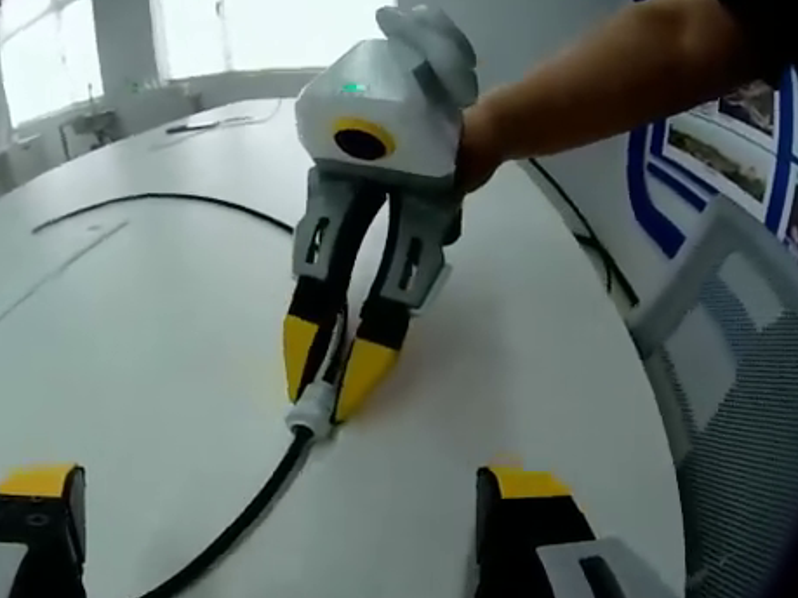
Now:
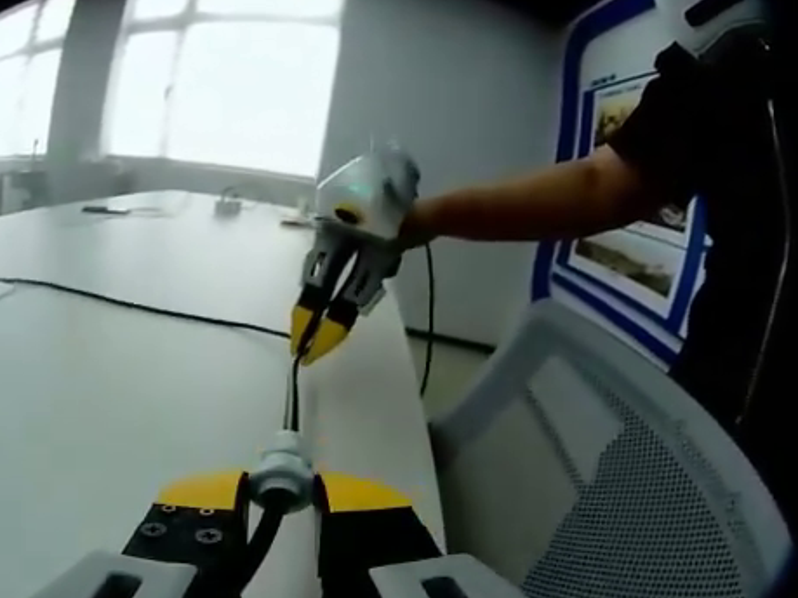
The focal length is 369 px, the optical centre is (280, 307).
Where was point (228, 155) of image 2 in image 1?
[298, 57]
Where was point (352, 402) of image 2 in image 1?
[555, 300]
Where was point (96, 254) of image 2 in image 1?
[203, 169]
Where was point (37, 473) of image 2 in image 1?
[242, 452]
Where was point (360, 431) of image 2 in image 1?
[575, 334]
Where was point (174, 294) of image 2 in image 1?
hidden
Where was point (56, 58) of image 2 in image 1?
[87, 5]
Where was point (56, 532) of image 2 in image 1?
[298, 533]
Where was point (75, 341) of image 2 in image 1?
[225, 264]
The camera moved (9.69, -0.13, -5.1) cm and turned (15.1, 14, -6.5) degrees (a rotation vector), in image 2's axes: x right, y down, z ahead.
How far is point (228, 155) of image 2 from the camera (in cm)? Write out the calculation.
Same point in image 1: (298, 57)
Lens distortion: too large to triangulate
Estimated depth ≈ 240.9 cm
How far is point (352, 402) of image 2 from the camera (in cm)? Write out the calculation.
Same point in image 1: (555, 300)
Lens distortion: too large to triangulate
Estimated depth ≈ 34.9 cm
